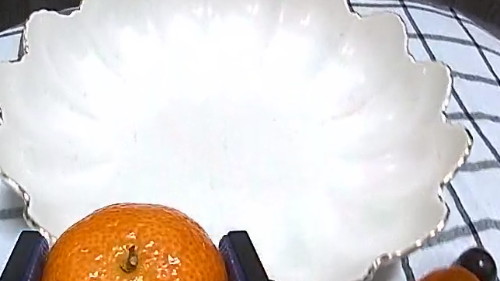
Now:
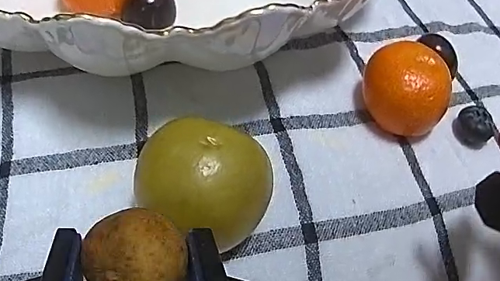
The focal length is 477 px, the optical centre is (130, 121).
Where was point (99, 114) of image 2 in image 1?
out of view
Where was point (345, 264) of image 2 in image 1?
out of view
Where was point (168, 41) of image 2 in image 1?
out of view
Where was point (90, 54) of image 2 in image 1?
out of view
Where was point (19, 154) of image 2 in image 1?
out of view
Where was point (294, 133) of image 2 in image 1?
out of view
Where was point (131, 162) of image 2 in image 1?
out of view
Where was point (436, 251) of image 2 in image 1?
out of view
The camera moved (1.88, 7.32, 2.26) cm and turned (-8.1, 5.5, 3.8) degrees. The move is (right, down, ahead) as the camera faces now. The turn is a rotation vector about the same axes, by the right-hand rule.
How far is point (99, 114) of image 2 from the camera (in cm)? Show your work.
In image 1: out of view, so can't triangulate
Estimated depth ≈ 21.6 cm
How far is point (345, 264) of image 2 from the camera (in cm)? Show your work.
In image 1: out of view, so can't triangulate
Estimated depth ≈ 16.2 cm
